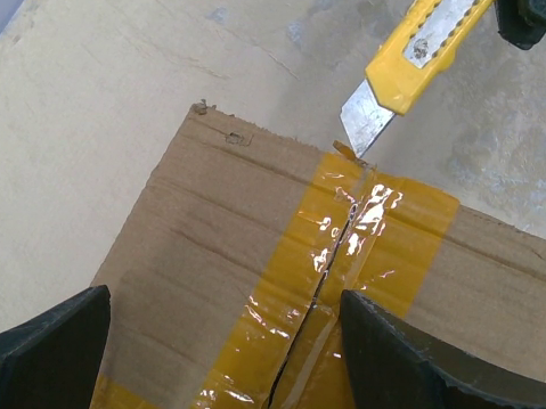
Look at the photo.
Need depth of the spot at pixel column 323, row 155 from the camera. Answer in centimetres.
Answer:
16.5 cm
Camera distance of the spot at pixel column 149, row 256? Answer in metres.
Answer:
0.158 m
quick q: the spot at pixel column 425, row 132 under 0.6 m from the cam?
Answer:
Yes
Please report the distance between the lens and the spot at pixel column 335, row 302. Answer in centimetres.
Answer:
15.0 cm
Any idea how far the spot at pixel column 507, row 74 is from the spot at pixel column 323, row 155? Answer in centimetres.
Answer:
27.5 cm
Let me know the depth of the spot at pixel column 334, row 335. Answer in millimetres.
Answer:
148 mm
